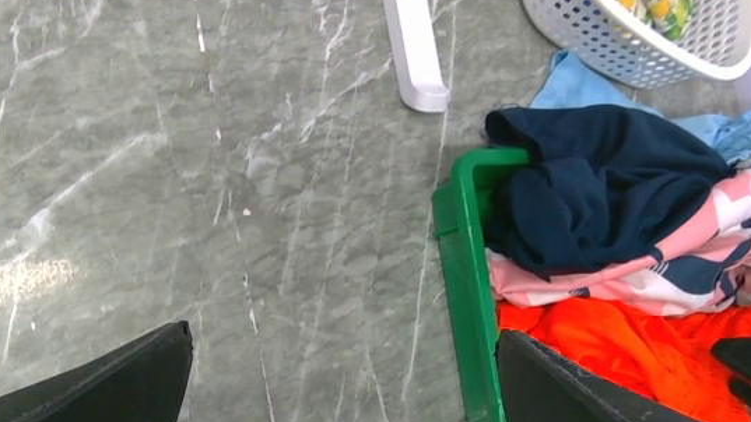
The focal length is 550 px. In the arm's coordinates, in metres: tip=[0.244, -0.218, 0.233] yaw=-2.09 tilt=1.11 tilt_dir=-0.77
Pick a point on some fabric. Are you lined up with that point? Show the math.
Fabric: pixel (544, 218)
Spot straight below the gripper: (200, 352)
Gap right in the image: about 0.176 m
Gap up in the image: about 0.082 m
Image right, in the arm's axes = (cos(yaw), sin(yaw)) = (cos(-2.09), sin(-2.09)) = (-0.496, -0.868)
Image up, in the arm's axes = (-sin(yaw), cos(yaw)) = (0.868, -0.496)
Move = gap right * image right + gap up * image up = 0.176 * (-0.496, -0.868) + 0.082 * (0.868, -0.496) = (-0.016, -0.193) m
Goal = tip + move = (0.244, -0.218) + (-0.016, -0.193) = (0.228, -0.411) m
Length of the move = sqrt((-0.016)^2 + (-0.193)^2) = 0.194 m
Lined up (within 0.02 m)? 0.194 >= 0.02, so no
